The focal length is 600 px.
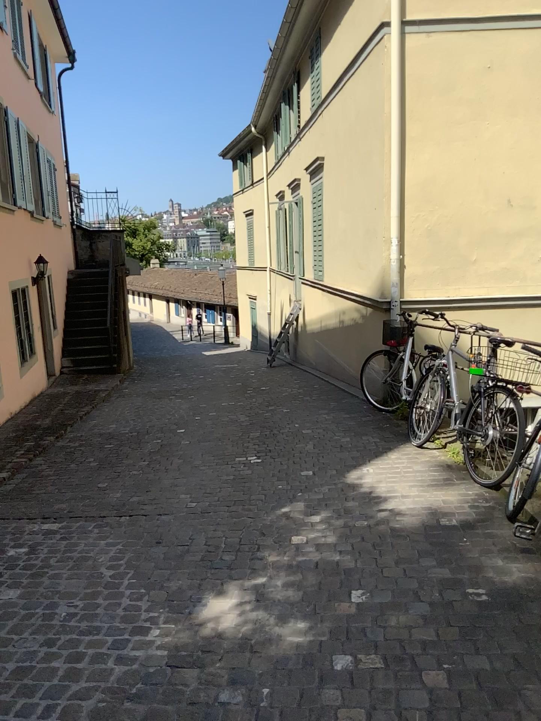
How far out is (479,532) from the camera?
11.0ft

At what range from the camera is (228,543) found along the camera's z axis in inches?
134

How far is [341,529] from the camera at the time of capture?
3.52m

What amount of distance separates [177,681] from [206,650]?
0.20m

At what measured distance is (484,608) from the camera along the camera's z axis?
8.47ft

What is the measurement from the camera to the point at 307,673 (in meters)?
2.22

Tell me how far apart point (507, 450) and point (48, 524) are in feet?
10.7

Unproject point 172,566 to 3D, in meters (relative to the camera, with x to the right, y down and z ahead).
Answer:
(-0.53, 1.10, 3.17)

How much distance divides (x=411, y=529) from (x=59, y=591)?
1919 millimetres

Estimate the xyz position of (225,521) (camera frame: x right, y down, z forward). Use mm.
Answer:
(-290, 1023, 3773)

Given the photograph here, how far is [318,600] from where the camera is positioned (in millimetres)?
2736

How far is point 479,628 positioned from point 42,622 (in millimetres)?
1885

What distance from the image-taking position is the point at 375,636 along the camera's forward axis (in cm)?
242

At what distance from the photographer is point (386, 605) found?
8.69 feet

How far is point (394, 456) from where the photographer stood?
498 centimetres

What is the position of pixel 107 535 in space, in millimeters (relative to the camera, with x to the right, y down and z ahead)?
(-1002, 1077, 3656)
